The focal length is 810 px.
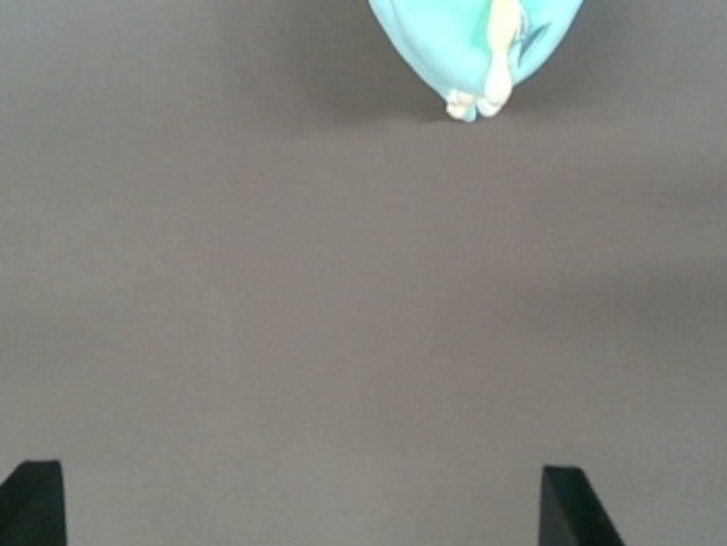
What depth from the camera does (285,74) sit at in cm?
54.7

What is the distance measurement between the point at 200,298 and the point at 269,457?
13.8 centimetres

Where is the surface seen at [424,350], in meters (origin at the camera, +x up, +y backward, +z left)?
(-0.056, -0.612, -0.045)

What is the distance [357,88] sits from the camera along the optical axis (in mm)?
550

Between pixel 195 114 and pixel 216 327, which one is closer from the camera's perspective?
pixel 195 114

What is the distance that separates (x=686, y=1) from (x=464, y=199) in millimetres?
201

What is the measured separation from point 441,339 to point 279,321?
0.120m

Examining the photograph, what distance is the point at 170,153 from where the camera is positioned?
22.30 inches

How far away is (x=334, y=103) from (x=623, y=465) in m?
0.355

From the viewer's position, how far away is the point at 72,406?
63.1cm

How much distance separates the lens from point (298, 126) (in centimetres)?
55.9

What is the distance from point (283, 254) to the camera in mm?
589

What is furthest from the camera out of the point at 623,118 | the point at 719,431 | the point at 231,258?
the point at 719,431

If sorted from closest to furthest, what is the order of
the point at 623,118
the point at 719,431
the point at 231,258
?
the point at 623,118, the point at 231,258, the point at 719,431

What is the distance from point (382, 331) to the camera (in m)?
0.608

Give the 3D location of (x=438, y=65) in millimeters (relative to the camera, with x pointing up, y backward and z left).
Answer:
(107, -410, -39)

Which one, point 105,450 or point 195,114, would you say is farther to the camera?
point 105,450

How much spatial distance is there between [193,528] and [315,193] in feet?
0.956

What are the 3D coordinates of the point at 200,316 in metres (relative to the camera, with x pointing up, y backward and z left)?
(-0.031, -0.606, 0.121)

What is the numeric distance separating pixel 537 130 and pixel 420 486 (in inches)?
11.40

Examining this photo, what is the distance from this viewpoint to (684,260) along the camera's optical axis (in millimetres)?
586

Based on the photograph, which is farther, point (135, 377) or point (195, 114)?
point (135, 377)

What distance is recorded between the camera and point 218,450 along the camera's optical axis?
64.1 cm
